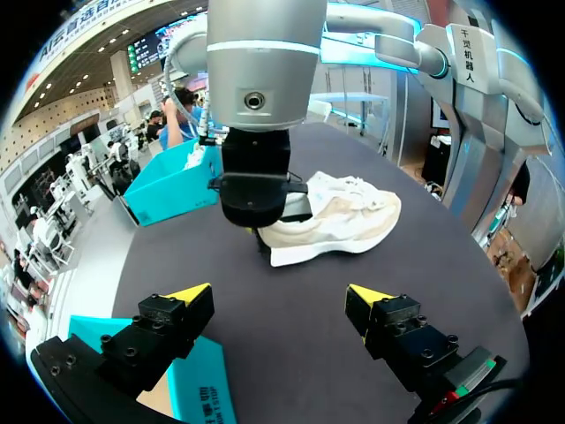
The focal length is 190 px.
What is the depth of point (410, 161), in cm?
186.9
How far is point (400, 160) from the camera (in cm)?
181.0
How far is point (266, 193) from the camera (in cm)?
17.7
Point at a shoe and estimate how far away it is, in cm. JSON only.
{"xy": [354, 214], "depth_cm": 28.4}
